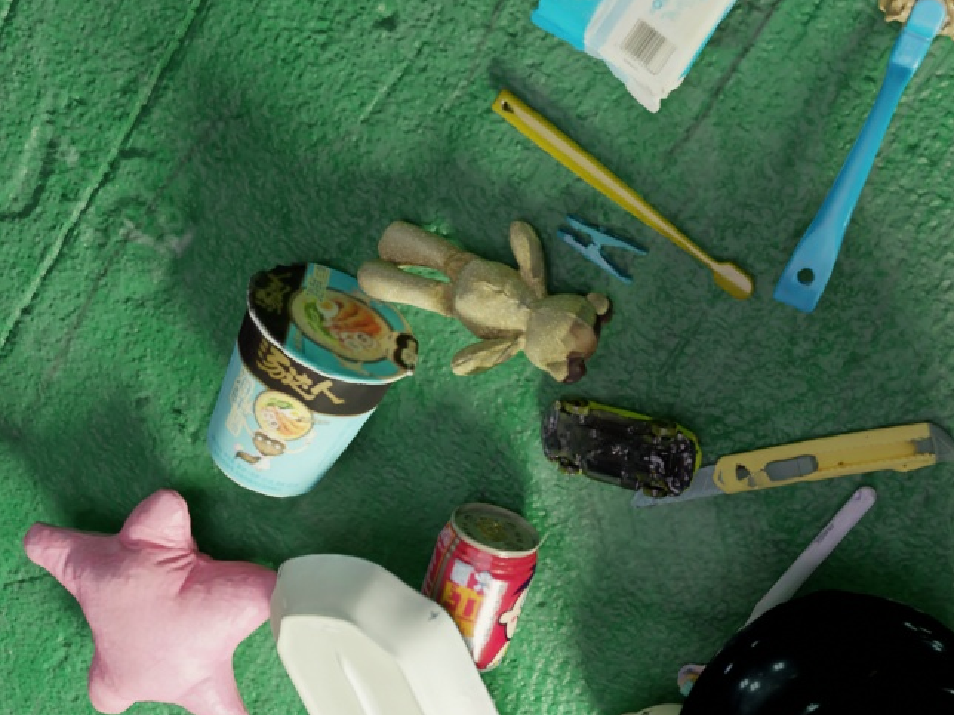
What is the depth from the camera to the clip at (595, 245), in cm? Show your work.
Opposite edges: (556, 235), (631, 276)
Physical size across the view ≈ 5.2 cm
Size in the image = √((631 − 556)² + (276 − 235)²) = 85 px
Focal length ≈ 1360 px
Depth = focal length × physical size / size in the image = 1360 × 5.2 / 85 = 83.2 cm
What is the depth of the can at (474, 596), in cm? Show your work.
Opposite edges: (528, 520), (479, 669)
Physical size across the view ≈ 10.2 cm
Size in the image = √((528 − 479)² + (669 − 520)²) = 157 px
Depth = focal length × physical size / size in the image = 1360 × 10.2 / 157 = 88.4 cm
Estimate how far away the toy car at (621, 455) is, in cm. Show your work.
Opposite edges: (542, 425), (700, 466)
Physical size across the view ≈ 10.3 cm
Size in the image = √((700 − 542)² + (466 − 425)²) = 163 px
Depth = focal length × physical size / size in the image = 1360 × 10.3 / 163 = 85.9 cm
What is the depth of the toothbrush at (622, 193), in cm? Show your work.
Opposite edges: (496, 97), (751, 294)
Physical size across the view ≈ 19.1 cm
Size in the image = √((751 − 496)² + (294 − 97)²) = 322 px
Depth = focal length × physical size / size in the image = 1360 × 19.1 / 322 = 80.7 cm
